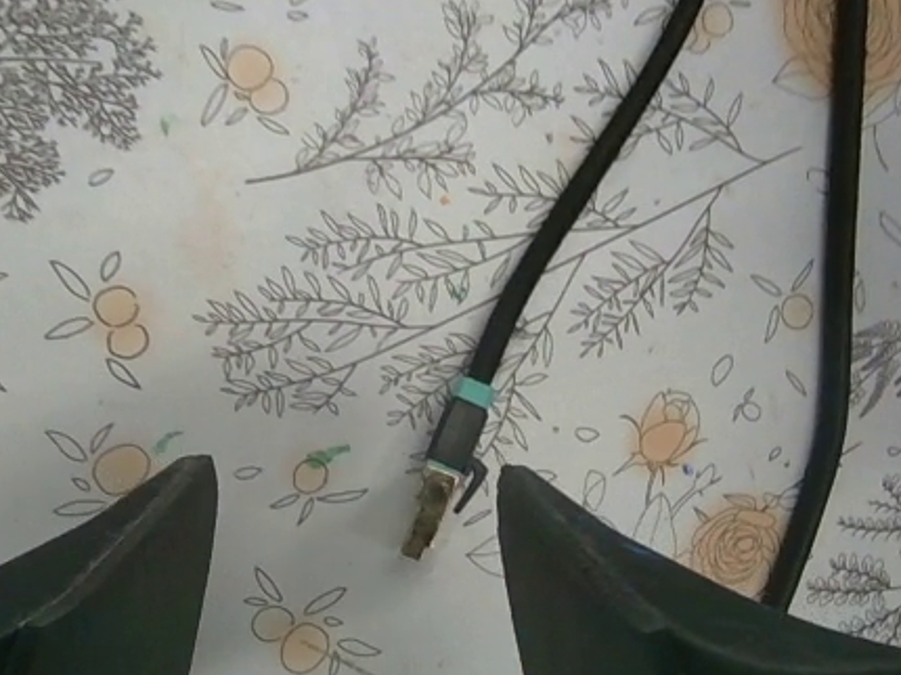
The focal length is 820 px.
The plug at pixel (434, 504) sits 0.05 meters from the gripper's fingertips.
